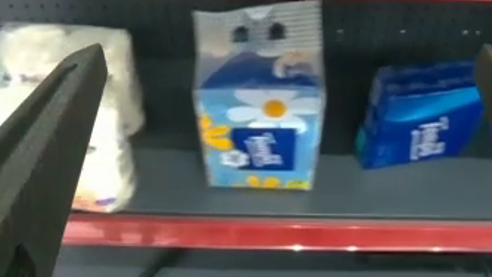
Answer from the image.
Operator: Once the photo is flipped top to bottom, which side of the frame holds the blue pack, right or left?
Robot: right
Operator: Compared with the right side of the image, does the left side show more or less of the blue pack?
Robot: less
